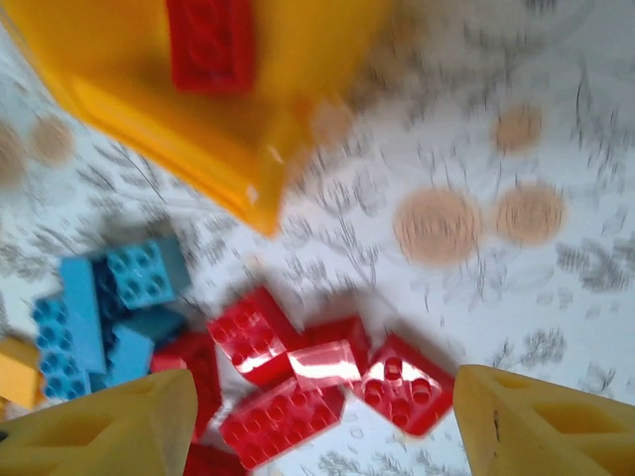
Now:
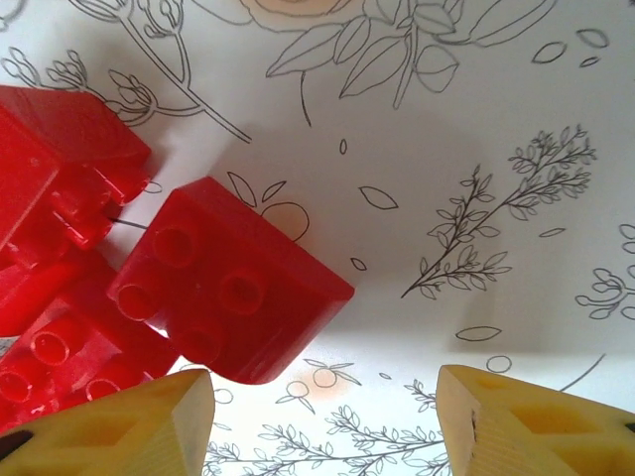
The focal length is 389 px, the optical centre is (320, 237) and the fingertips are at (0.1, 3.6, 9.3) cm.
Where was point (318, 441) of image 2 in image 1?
[406, 469]
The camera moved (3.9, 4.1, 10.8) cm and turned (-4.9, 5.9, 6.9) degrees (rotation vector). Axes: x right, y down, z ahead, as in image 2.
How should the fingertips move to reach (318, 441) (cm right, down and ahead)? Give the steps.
Same point in image 1: (406, 469)
Lens distortion: small
Corrected for the turn = (406, 469) rotated by (4.9, -5.9, -6.9) degrees = (385, 413)
Shift in x = 385 - 318 = 67 px
Pixels from centre = 385 - 320 = 65 px
Depth = (focal length * move right - pixels from centre * move ahead) / shift = (389 * 3.9 - 65 * 10.8) / 67 = (1517.1 - 702) / 67 = 815.1 / 67 = 12.2 cm
Right of the camera = (x - centre x) * depth / focal length = (318 - 320) * 12.2 / 389 = -0.1 cm
Down from the camera = (y - centre y) * depth / focal length = (441 - 237) * 12.2 / 389 = 6.4 cm
From the fingertips = (right, down, depth) - fingertips = (-0.1, 6.4, 12.2) - (0.1, 3.6, 9.3) = (-0.2, 2.8, 2.9) cm
Between the fingers? no
